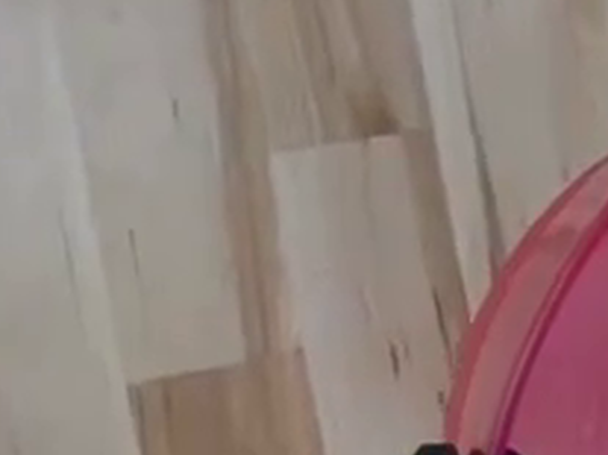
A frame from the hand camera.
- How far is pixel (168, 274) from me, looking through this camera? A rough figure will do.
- 24 cm
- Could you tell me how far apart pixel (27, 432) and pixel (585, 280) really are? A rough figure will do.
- 15 cm
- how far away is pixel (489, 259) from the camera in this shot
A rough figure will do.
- 25 cm
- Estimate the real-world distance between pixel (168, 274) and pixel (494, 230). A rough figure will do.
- 8 cm
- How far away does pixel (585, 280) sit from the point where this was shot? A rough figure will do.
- 12 cm
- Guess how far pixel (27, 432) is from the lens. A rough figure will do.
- 23 cm
